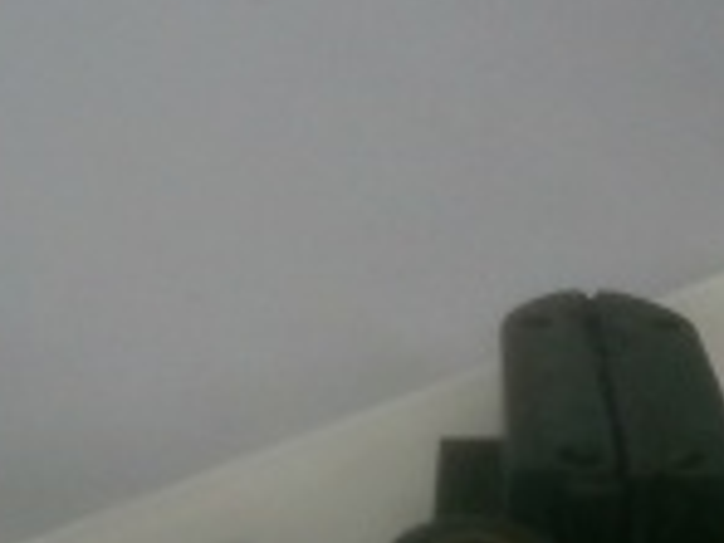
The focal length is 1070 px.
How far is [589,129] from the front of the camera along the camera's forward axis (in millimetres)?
152

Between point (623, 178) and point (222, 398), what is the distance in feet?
0.209

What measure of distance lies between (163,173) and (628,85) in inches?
2.66

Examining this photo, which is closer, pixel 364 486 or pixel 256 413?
pixel 364 486

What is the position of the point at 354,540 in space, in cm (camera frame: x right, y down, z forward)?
(0.0, 2.8, 10.9)

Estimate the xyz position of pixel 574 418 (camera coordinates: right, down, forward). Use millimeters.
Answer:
(17, 12, 83)

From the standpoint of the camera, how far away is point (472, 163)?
0.496 ft

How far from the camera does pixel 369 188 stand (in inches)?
5.94

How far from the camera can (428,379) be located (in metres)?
0.144

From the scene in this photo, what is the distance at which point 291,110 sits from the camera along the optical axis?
0.154 m

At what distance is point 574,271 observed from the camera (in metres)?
0.146

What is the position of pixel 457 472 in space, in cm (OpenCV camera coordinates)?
(0.9, 1.8, 9.3)

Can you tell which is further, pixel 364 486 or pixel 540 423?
pixel 364 486

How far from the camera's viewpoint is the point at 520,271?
0.481ft

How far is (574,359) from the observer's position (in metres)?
0.091

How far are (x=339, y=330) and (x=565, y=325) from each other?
55 mm

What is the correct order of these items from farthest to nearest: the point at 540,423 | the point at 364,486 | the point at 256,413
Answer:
the point at 256,413 > the point at 364,486 > the point at 540,423

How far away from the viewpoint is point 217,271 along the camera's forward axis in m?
0.148

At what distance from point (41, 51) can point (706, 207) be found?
3.82 inches

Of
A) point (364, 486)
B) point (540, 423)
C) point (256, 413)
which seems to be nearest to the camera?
point (540, 423)

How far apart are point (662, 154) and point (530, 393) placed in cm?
7.6

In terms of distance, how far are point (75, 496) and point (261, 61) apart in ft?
0.214

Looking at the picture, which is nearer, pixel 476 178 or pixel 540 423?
pixel 540 423
